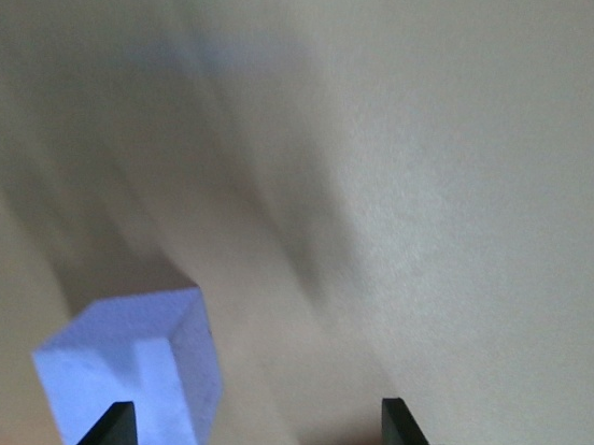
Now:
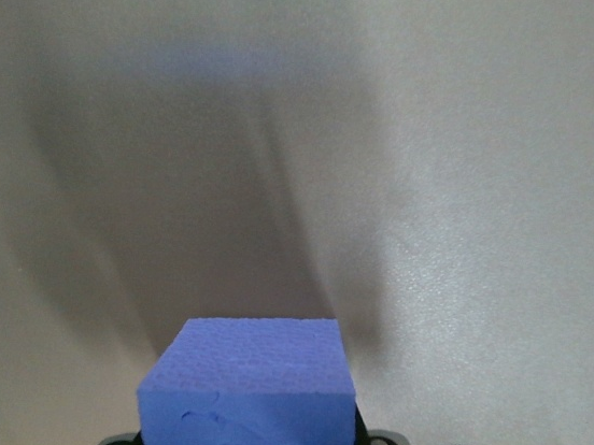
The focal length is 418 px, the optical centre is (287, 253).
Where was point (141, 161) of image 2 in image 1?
[35, 187]
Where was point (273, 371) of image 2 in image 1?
[132, 328]
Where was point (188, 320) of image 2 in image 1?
[92, 303]
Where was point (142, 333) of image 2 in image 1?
[60, 315]
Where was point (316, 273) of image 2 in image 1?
[180, 256]
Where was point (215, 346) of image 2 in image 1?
[101, 317]
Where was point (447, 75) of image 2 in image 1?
[247, 101]
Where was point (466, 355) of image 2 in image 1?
[299, 303]
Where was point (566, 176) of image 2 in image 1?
[345, 166]
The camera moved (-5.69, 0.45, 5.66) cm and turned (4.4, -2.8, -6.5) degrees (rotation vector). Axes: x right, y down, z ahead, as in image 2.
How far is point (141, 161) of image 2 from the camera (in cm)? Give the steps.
Same point in image 1: (35, 187)
Lens distortion: small
Without the rotation = (35, 187) rotated by (-4.4, 2.8, 6.5) degrees = (72, 195)
Disparity in x = 72 - 141 = -69 px
Pixels from centre = 72 - 287 = -215 px
Depth = (focal length · move right - pixels from centre · move ahead) / disparity = (418 · (-5.69) - (-215) · 5.66) / (-69) = (-2378.42 - (-1216.9)) / (-69) = -1161.52 / (-69) = 16.8 cm
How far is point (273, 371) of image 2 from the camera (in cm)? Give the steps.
Same point in image 1: (132, 328)
Lens distortion: small
Without the rotation = (132, 328) rotated by (-4.4, 2.8, 6.5) degrees = (143, 343)
Disparity in x = 143 - 273 = -130 px
Pixels from centre = 143 - 287 = -144 px
Depth = (focal length · move right - pixels from centre · move ahead) / disparity = (418 · (-5.69) - (-144) · 5.66) / (-130) = (-2378.42 - (-815.04)) / (-130) = -1563.38 / (-130) = 12.0 cm
